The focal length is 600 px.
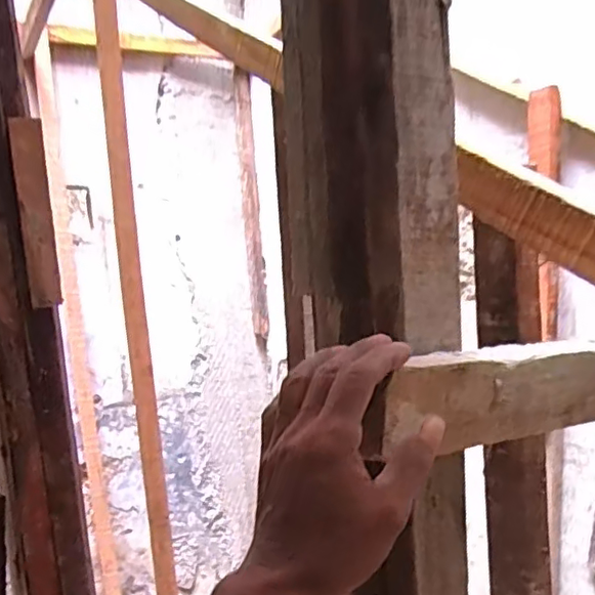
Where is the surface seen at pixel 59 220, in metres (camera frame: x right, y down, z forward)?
(-0.818, -0.250, 2.056)

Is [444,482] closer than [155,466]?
Yes

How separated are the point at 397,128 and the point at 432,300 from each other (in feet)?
0.399

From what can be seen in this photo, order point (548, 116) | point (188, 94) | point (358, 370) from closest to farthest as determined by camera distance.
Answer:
point (358, 370) → point (548, 116) → point (188, 94)

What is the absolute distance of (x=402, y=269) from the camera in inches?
17.88

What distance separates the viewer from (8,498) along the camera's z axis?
99.2cm

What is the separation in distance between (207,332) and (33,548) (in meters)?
1.459

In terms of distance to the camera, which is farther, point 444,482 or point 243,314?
point 243,314

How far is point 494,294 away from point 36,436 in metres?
0.749

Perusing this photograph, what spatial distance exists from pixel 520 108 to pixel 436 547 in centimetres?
133.6

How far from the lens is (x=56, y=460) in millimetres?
973

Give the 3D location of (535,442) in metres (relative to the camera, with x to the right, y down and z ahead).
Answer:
(0.258, 0.166, 0.678)

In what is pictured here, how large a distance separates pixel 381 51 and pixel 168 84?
195.6 centimetres

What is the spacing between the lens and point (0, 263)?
959 millimetres

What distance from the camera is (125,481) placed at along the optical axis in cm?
216.3

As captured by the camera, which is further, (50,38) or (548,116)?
(50,38)

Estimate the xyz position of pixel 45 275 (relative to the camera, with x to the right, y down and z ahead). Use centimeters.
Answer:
(-41.2, -3.1, 96.1)

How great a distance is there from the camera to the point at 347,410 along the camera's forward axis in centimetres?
33.4

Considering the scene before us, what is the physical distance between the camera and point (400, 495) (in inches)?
12.56

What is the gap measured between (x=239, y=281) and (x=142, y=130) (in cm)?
66.0

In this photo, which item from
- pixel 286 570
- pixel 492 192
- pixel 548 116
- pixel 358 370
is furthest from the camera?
pixel 548 116

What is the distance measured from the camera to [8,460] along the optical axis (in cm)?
96.4

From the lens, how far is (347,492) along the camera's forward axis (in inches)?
12.21
